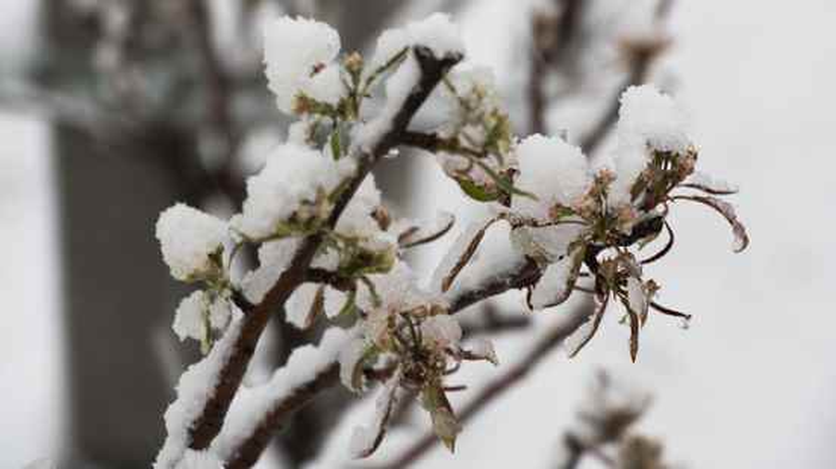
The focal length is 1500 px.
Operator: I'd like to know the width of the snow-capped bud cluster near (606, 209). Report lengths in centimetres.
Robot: 8.9
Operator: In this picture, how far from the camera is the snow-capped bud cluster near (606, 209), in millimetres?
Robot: 543
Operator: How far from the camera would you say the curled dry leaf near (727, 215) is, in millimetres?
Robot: 551
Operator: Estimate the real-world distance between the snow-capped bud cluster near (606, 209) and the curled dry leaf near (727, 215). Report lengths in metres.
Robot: 0.046
